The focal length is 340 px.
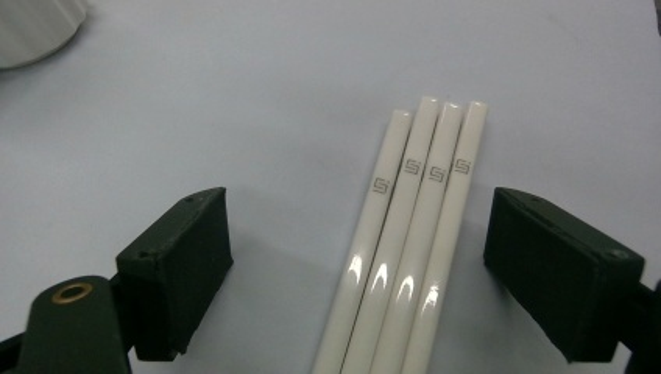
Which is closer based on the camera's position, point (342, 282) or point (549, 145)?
point (342, 282)

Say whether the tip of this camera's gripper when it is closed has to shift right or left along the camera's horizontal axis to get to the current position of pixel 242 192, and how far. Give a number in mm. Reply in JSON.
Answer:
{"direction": "left", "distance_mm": 38}

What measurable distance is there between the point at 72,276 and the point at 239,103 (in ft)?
0.255

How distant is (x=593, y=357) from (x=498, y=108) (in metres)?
0.093

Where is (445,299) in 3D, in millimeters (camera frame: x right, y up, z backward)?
(33, -32, -96)

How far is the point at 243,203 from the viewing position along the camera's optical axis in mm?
111

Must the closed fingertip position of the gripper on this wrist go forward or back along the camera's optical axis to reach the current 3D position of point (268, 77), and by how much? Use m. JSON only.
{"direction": "forward", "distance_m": 0.024}

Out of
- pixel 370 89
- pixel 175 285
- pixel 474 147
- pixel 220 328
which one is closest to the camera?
pixel 175 285

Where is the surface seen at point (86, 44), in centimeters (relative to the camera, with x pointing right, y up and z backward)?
(-10.6, 6.2, -14.6)

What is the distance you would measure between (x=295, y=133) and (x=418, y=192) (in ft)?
0.161

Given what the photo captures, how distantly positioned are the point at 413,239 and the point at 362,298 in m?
0.022

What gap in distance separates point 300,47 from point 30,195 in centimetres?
11.2

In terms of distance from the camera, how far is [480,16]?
0.506ft

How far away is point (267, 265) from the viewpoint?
0.101 meters

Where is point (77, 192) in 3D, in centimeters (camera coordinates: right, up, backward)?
(-8.5, -0.2, -11.3)

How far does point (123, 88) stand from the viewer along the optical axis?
13.4 cm

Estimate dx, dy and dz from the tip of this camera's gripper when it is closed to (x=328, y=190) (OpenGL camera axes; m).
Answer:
(-0.009, 0.005, 0.000)

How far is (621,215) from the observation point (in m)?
0.109

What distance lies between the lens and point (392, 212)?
0.335 ft

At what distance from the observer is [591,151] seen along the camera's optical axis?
12.0 cm

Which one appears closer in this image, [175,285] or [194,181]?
[175,285]

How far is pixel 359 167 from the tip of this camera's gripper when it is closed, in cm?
1.4

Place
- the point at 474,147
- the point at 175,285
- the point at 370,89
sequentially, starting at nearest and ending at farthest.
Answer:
1. the point at 175,285
2. the point at 474,147
3. the point at 370,89

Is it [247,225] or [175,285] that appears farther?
[247,225]

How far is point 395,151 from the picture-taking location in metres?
0.112

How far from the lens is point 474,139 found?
0.376 ft
